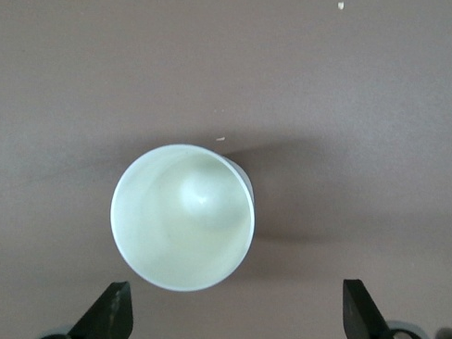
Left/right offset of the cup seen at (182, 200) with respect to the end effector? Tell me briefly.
From here, 5 centimetres to the left.

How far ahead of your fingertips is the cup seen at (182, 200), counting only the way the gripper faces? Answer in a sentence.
The cup seen at (182, 200) is 10 centimetres ahead.

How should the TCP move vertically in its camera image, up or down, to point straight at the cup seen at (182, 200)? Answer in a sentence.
Go up.

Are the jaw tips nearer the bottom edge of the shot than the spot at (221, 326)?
No.

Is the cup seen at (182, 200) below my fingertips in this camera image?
No.

